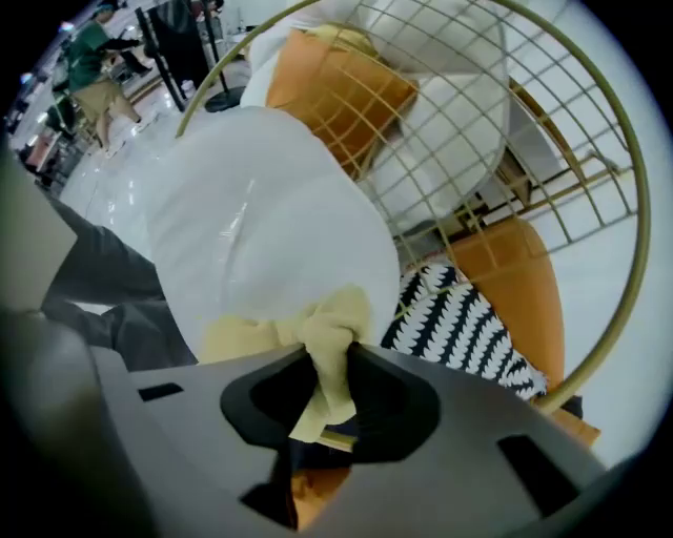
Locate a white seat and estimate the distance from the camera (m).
(262, 209), 0.183 m
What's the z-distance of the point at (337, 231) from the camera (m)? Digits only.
0.199
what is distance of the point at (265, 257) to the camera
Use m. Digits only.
0.177
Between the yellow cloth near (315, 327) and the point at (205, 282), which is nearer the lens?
yellow cloth near (315, 327)
